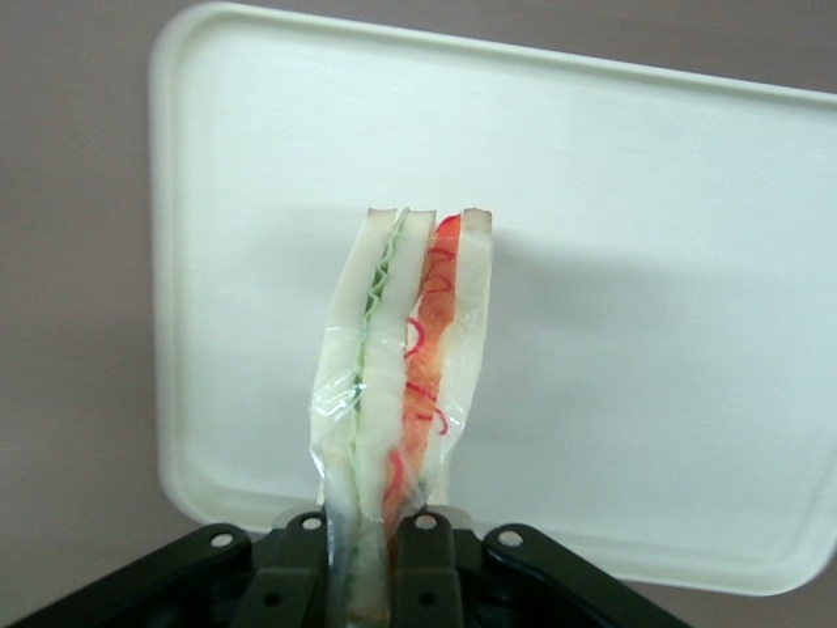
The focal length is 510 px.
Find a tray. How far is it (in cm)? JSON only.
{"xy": [628, 236], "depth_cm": 24.4}
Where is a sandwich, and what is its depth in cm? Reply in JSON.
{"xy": [403, 380], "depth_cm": 12.2}
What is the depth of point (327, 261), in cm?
25.2
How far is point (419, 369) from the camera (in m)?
0.125
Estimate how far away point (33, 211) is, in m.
0.249
